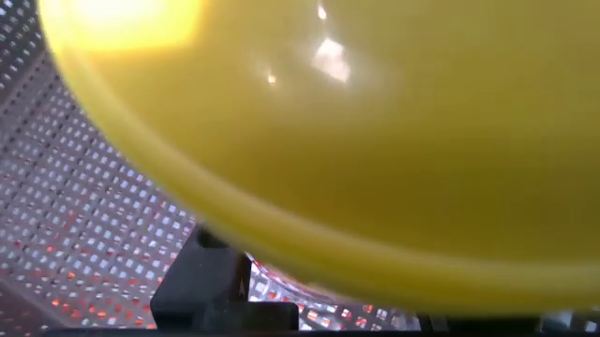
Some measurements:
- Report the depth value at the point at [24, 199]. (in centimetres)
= 26.4
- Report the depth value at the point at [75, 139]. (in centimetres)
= 27.3
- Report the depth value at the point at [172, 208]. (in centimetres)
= 25.0
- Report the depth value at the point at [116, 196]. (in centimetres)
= 25.6
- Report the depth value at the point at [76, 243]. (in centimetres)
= 25.2
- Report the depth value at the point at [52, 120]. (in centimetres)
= 28.1
